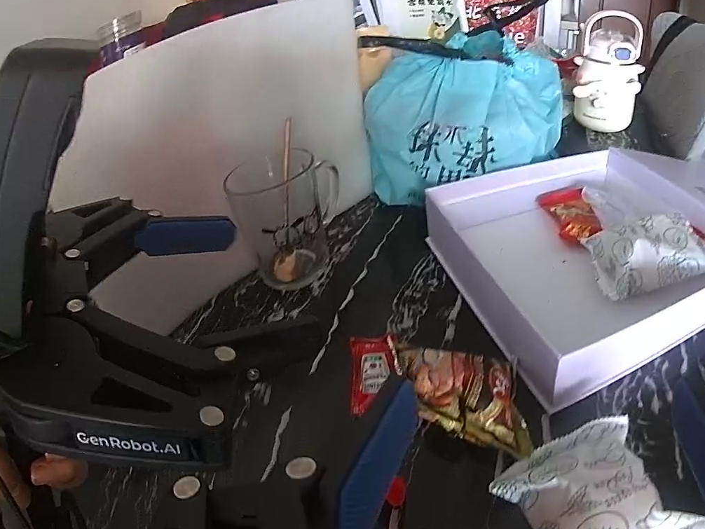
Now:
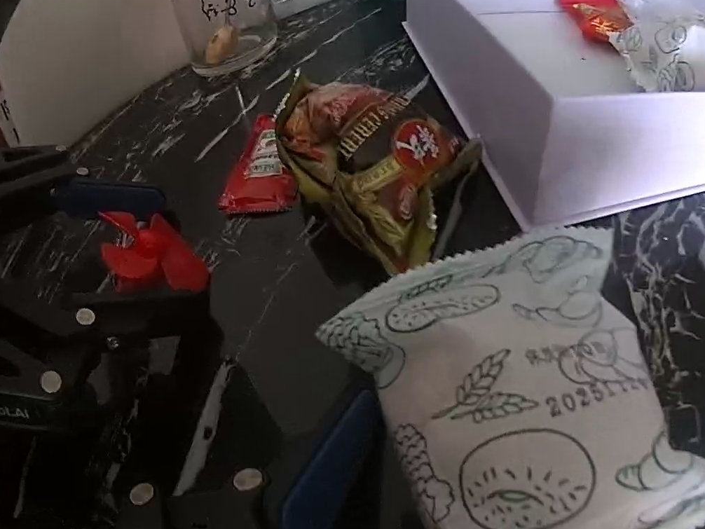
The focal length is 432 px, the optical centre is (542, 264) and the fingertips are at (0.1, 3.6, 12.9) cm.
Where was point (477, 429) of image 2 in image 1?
[579, 516]
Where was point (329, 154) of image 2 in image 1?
[452, 401]
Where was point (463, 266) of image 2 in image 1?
[554, 446]
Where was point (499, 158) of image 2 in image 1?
[526, 369]
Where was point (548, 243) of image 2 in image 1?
[594, 427]
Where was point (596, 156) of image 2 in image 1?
[585, 371]
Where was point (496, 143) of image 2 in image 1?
[523, 360]
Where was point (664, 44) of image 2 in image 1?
[619, 257]
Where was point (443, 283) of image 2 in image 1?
[547, 456]
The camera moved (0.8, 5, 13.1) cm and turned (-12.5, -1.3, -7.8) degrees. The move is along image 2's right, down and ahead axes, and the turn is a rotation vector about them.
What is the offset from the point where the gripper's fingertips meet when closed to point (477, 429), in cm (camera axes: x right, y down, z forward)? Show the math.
Same point in image 1: (579, 516)
Lens distortion: too large to triangulate
Depth ~ 8.4 cm
Right of the camera ~ -1.3 cm
Down from the camera ~ 3.4 cm
Offset = (right, down, depth) - fingertips = (-1.3, 3.4, 8.4) - (0.1, 3.6, 12.9) = (-1.4, -0.2, -4.5) cm
Would the fingertips close on that exact spot? maybe
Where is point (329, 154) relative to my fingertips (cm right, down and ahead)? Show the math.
Same point in image 1: (452, 401)
Lens distortion: too large to triangulate
Depth ~ 12.4 cm
Right of the camera ~ -6.9 cm
Down from the camera ~ -3.5 cm
Offset = (right, down, depth) - fingertips = (-6.9, -3.5, 12.4) - (0.1, 3.6, 12.9) = (-7.0, -7.1, -0.5) cm
Would the fingertips close on that exact spot? no
